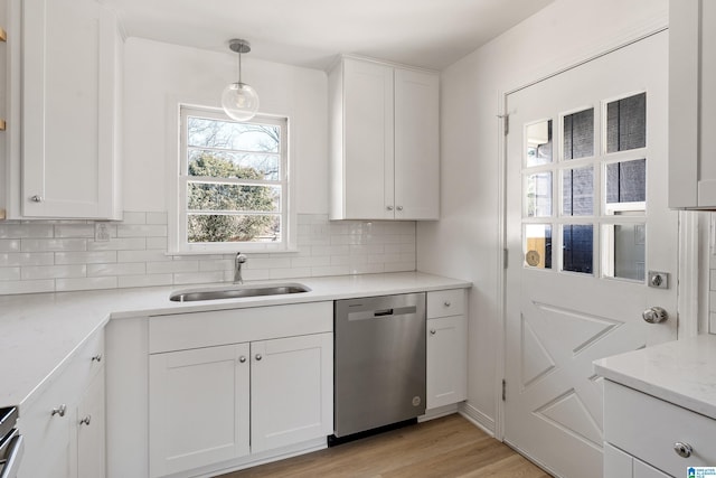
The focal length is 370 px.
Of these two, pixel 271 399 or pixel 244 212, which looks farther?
pixel 244 212

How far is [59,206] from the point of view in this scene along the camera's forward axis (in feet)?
6.00

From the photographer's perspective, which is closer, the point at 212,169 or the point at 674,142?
the point at 674,142

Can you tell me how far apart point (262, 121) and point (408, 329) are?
5.88 ft

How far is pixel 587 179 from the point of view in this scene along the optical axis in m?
1.83

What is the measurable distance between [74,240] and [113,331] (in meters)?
0.83

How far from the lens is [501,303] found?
2.30 metres

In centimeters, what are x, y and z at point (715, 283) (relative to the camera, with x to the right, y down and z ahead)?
(132, 17, 137)

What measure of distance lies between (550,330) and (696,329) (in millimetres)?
649

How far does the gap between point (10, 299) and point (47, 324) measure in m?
0.76

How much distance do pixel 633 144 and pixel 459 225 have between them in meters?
1.18

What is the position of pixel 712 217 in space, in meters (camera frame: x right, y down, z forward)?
(1.30, -0.08, 1.36)

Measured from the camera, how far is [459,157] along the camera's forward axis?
2.66 meters

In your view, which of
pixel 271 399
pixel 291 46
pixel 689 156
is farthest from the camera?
pixel 291 46

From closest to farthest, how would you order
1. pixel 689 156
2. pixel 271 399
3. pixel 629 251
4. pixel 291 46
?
1. pixel 689 156
2. pixel 629 251
3. pixel 271 399
4. pixel 291 46

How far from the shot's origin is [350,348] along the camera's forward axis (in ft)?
7.17

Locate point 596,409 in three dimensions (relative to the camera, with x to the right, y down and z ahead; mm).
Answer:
(1128, 803, 1757)

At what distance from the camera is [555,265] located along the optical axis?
1.99m

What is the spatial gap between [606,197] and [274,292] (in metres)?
2.03

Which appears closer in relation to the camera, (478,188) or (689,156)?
(689,156)

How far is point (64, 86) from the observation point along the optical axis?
1842 mm

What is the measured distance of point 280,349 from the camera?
2.02 m

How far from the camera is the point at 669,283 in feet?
4.93
